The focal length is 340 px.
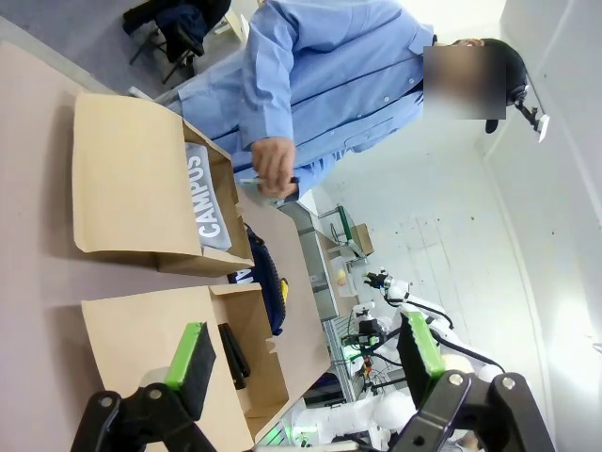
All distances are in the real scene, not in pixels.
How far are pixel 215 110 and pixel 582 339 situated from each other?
3259 millimetres

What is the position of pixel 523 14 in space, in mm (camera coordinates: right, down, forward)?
(1690, -1642, 1808)

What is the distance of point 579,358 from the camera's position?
7.175 feet

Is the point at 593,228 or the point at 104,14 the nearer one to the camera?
the point at 104,14

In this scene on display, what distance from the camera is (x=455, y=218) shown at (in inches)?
134.38

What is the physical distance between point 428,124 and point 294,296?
2.704 meters

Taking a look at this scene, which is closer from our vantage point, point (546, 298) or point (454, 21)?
point (454, 21)

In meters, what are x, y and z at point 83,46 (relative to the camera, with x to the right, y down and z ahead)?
(-1.171, -0.991, 1.378)

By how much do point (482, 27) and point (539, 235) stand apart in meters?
1.984

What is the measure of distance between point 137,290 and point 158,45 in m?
2.337

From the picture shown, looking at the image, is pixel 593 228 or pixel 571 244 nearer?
pixel 593 228

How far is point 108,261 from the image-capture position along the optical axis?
1.287 feet

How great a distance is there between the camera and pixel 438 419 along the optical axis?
2.94 inches

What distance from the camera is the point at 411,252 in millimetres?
3473

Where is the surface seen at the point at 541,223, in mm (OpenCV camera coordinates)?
(2234, -69, 2623)

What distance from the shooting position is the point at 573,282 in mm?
2242

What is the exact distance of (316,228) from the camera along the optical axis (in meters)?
2.174

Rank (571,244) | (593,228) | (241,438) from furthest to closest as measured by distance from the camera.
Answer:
(571,244) > (593,228) > (241,438)

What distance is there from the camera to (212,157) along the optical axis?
649mm

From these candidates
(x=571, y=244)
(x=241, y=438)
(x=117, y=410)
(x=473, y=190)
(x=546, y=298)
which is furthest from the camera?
(x=473, y=190)

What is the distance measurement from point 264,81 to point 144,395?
1.848 ft

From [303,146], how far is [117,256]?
49.7cm

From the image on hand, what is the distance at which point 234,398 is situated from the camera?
0.418 metres
